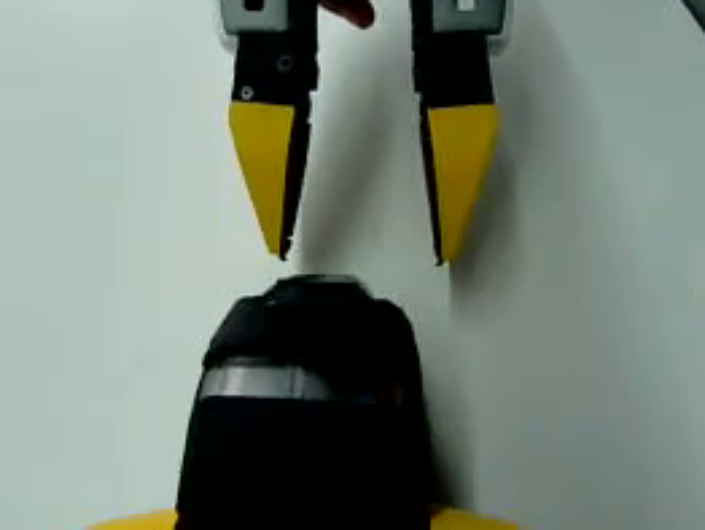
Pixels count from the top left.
**what is distance of the spot at [36, 456] to the camera**
Approximately 16.8 centimeters

**Need depth of the spot at [275, 178] from the camera.**
Approximately 17.1 centimeters

**Determine whether the spot at [138, 353] is located at a distance greater than 10 centimeters from the camera.**
Yes

**Estimate depth: the spot at [176, 278].**
Approximately 20.7 centimeters

